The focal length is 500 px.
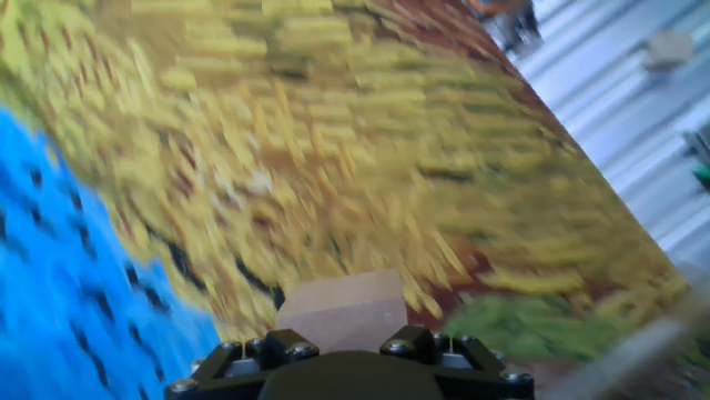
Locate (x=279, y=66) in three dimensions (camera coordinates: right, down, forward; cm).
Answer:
(-8.4, -13.6, 53.3)

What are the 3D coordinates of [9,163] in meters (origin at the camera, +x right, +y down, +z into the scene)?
(-0.374, -0.033, 0.539)

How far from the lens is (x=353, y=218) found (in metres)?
0.539

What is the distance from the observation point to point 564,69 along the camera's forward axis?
1.747 feet

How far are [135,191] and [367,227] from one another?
0.826ft

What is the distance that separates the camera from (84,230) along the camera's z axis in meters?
0.542

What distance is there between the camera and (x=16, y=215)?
542mm

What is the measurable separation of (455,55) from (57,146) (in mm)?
435

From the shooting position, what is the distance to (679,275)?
0.543 metres

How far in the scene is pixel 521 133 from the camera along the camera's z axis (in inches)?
21.02

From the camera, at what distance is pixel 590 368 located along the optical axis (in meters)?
0.543

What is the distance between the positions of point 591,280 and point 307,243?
0.308 m

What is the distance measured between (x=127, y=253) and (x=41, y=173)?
12.4 centimetres

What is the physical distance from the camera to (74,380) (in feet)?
1.803

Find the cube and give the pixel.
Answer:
[341, 309]
